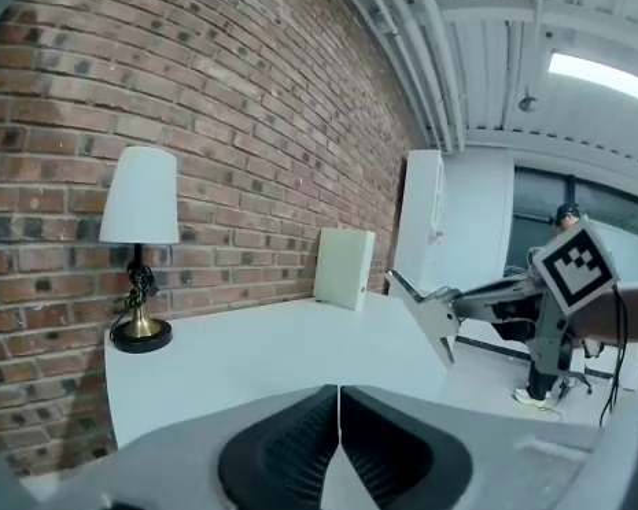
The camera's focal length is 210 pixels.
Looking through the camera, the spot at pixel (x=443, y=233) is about 2512 mm away.
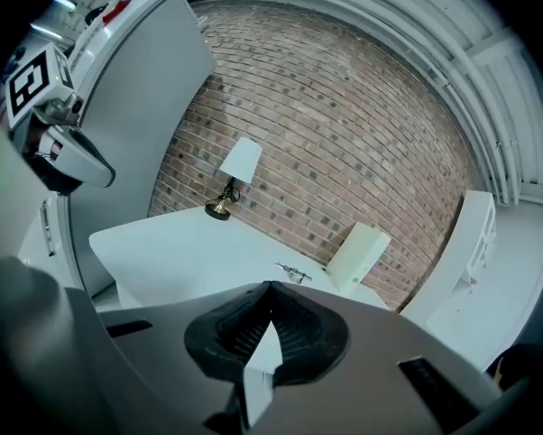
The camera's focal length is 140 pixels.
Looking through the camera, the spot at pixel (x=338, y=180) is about 672 mm away.
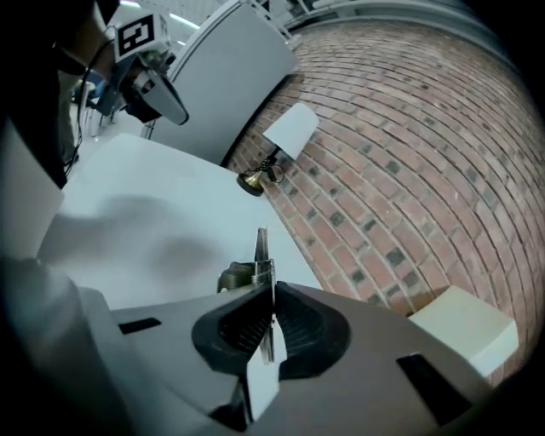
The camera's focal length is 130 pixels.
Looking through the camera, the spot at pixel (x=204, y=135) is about 666 mm away.
